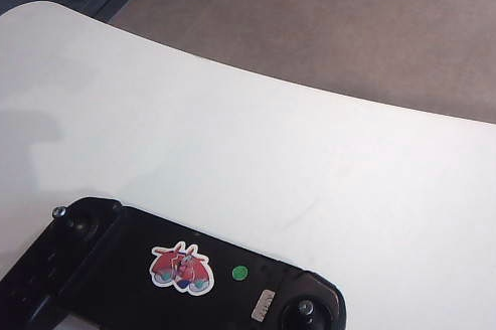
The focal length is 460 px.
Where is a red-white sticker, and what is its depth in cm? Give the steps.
Location: (182, 269)
Opposite edges: (152, 260), (213, 274)
Size in pixels = sqrt((213 - 152)^2 + (274 - 260)^2) = 63 px
True size: about 4.4 cm
Distance = focal length * true size / size in pixels = 460 * 4.4 / 63 = 32.1 cm
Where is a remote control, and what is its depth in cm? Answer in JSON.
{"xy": [176, 305], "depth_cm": 28.6}
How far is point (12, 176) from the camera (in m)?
0.394
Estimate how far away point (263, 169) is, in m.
0.365
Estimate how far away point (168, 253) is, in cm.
30.8
